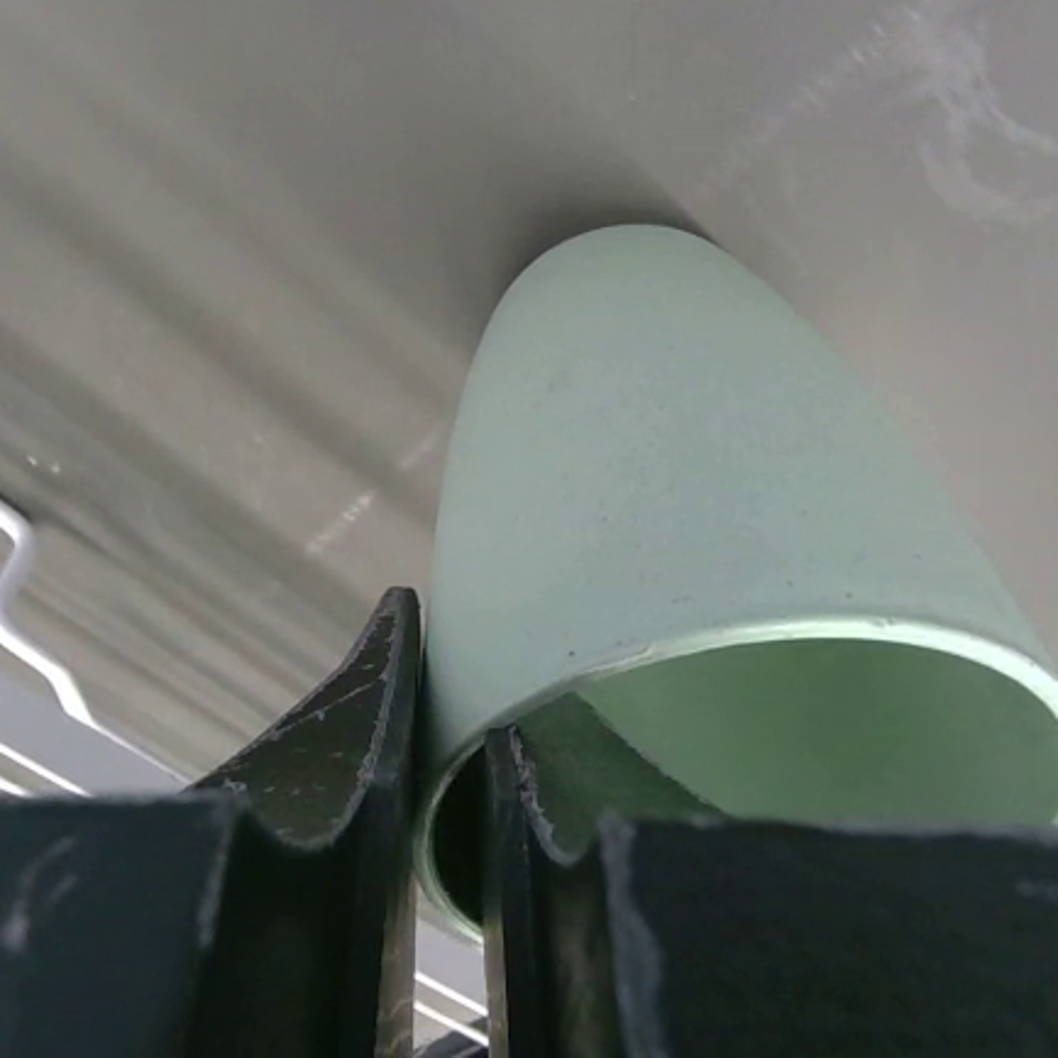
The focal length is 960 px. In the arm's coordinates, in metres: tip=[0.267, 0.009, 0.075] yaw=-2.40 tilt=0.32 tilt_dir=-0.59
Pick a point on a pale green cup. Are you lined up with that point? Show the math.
Pale green cup: at (729, 607)
Spot straight below the gripper: (457, 609)
Error right in the image ≈ 0.029 m
Error up in the image ≈ 0.040 m
Image right, in the arm's axes = (cos(yaw), sin(yaw)) = (cos(-2.40), sin(-2.40)) = (-0.737, -0.675)
Image up, in the arm's axes = (-sin(yaw), cos(yaw)) = (0.675, -0.737)
Move = error right * image right + error up * image up = 0.029 * (-0.737, -0.675) + 0.040 * (0.675, -0.737) = (0.006, -0.049) m
New position = tip + move = (0.267, 0.009) + (0.006, -0.049) = (0.273, -0.040) m
Length of the move = sqrt(0.006^2 + (-0.049)^2) = 0.049 m
Lined up (within 0.02 m)? 0.049 >= 0.02, so no
